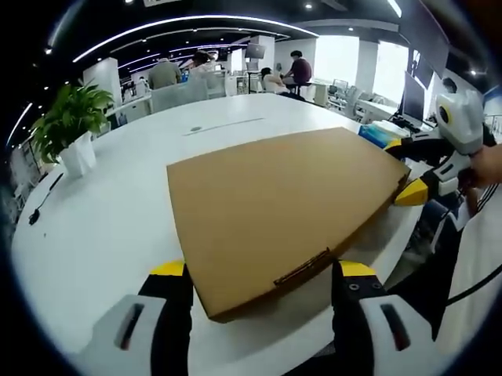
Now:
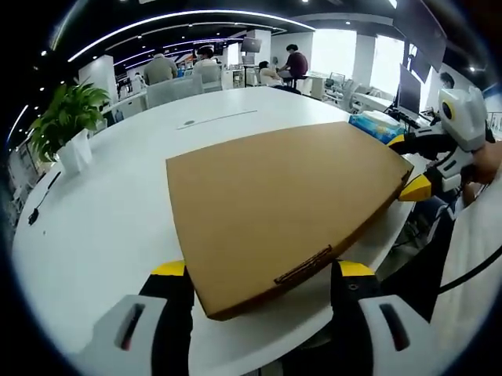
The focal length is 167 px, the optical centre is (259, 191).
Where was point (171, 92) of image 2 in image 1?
[175, 97]
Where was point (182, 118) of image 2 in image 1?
[186, 124]
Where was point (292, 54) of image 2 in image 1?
[296, 60]
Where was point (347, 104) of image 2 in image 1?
[351, 111]
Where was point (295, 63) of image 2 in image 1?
[299, 70]
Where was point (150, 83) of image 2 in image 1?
[155, 87]
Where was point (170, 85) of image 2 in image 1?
[174, 90]
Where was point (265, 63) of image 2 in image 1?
[268, 70]
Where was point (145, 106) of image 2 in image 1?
[149, 110]
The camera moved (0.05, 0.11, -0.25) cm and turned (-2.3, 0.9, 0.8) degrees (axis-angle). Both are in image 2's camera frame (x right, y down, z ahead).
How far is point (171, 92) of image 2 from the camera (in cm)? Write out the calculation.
Same point in image 1: (175, 97)
Lens distortion: too large to triangulate
Estimated depth ~ 96.6 cm
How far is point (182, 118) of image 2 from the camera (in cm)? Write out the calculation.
Same point in image 1: (186, 124)
Lens distortion: too large to triangulate
Estimated depth ~ 54.2 cm
